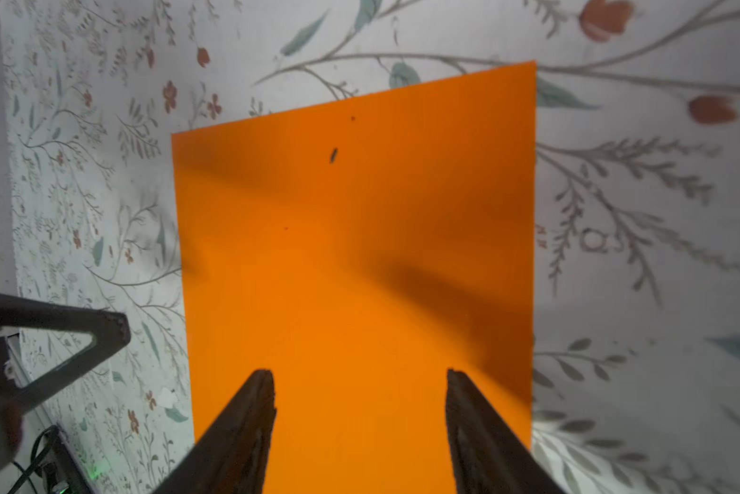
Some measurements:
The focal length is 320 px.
Determine the axial distance between the fingertips and the sheet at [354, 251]. Measure in cm. Round it. Tell me briefly. Answer: 5 cm along the approach axis.
According to the camera on the gripper, do we move up or down to point at the sheet? Tell me briefly. Answer: Up, in the image.
